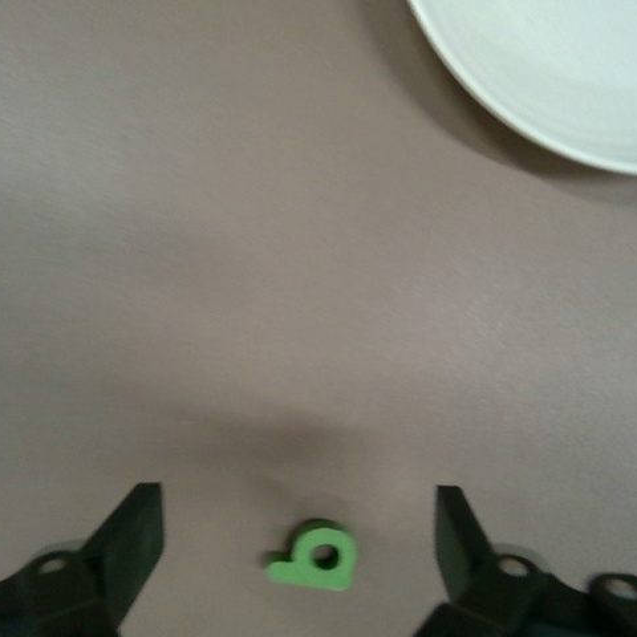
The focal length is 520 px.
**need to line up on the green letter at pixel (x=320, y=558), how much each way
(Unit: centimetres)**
0.6 centimeters to the right and 3.3 centimeters down

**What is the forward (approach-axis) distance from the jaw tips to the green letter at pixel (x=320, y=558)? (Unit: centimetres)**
3.5 centimeters

